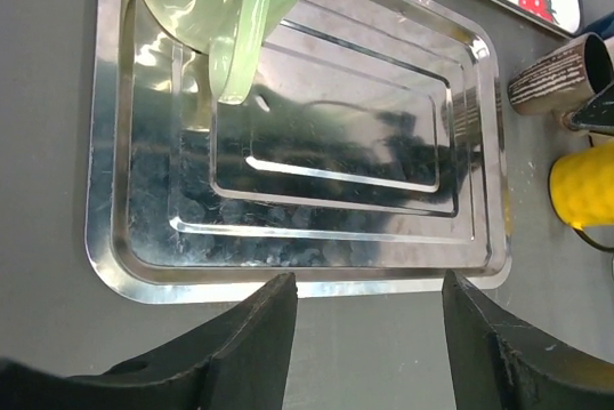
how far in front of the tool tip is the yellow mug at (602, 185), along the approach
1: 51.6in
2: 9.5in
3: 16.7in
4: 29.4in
2: 9.5in
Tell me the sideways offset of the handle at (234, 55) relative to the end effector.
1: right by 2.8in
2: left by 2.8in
2: left by 2.8in
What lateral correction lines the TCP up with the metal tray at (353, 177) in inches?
Left by 0.5in
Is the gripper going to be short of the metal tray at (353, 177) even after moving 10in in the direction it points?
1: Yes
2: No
2: No
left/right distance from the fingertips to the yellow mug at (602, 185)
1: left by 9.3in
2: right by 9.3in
2: right by 9.3in
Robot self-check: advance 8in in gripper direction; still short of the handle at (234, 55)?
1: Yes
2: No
2: No
